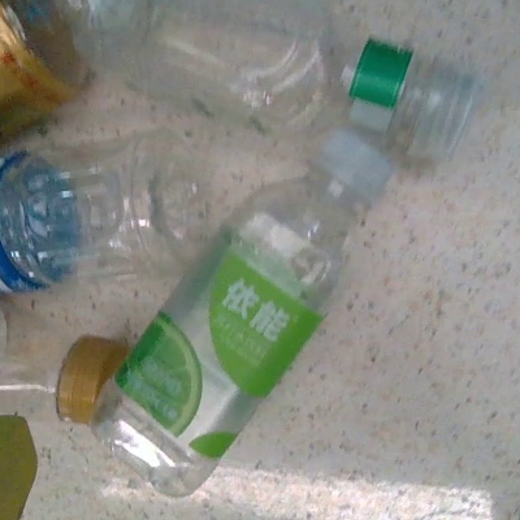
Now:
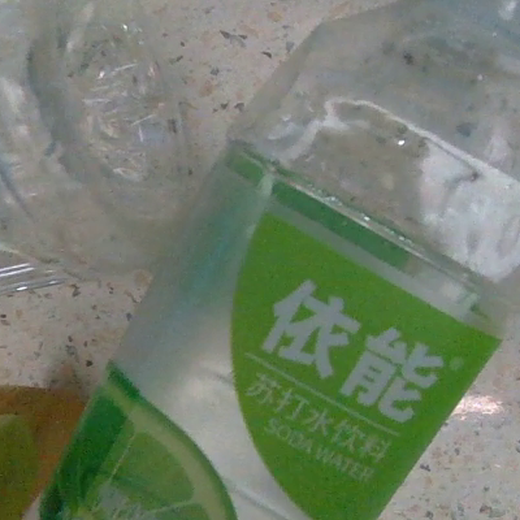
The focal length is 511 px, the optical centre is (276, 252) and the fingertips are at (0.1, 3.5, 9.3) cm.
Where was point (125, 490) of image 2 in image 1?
[157, 362]
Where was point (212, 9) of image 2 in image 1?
[228, 163]
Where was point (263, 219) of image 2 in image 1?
[228, 255]
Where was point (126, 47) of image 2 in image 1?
[186, 178]
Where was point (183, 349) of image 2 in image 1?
[191, 303]
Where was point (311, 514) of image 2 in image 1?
[232, 378]
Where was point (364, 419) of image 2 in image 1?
[257, 337]
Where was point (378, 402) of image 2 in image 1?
[263, 331]
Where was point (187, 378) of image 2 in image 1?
[191, 315]
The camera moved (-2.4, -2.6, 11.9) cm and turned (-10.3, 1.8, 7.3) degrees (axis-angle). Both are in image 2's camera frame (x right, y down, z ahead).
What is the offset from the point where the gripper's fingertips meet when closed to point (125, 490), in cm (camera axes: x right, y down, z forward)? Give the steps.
Match in image 1: (157, 362)
Lens distortion: small
Corrected for the turn = (157, 362) rotated by (10.3, -1.8, -7.3) degrees = (152, 284)
Parallax in y = 284 − 490 = -206 px
Pixels from centre = 284 − 252 = 32 px
Depth = (focal length × move down − pixels from centre × move ahead) / parallax = (511 × (-2.6) − 32 × 11.9) / (-206) = (-1328.6 − 380.8) / (-206) = -1709.4 / (-206) = 8.3 cm
Right of the camera = (x − centre x) × depth / focal length = (125 − 276) × 8.3 / 511 = -2.5 cm
Down from the camera = (y − centre y) × depth / focal length = (490 − 252) × 8.3 / 511 = 3.9 cm
Offset = (right, down, depth) − fingertips = (-2.5, 3.9, 8.3) − (0.1, 3.5, 9.3) = (-2.6, 0.4, -1.0) cm
Between the fingers? maybe
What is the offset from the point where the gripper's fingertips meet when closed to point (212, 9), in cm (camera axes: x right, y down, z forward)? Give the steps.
Match in image 1: (228, 163)
Lens distortion: small
Corrected for the turn = (228, 163) rotated by (10.3, -1.8, -7.3) degrees = (191, 72)
Parallax in y = 72 − 9 = 63 px
Pixels from centre = 72 − 252 = -180 px
Depth = (focal length × move down − pixels from centre × move ahead) / parallax = (511 × (-2.6) − (-180) × 11.9) / 63 = (-1328.6 − (-2142)) / 63 = 813.4 / 63 = 12.9 cm
Right of the camera = (x − centre x) × depth / focal length = (212 − 276) × 12.9 / 511 = -1.6 cm
Down from the camera = (y − centre y) × depth / focal length = (9 − 252) × 12.9 / 511 = -6.1 cm
Offset = (right, down, depth) − fingertips = (-1.6, -6.1, 12.9) − (0.1, 3.5, 9.3) = (-1.7, -9.6, 3.6) cm
Between the fingers? no
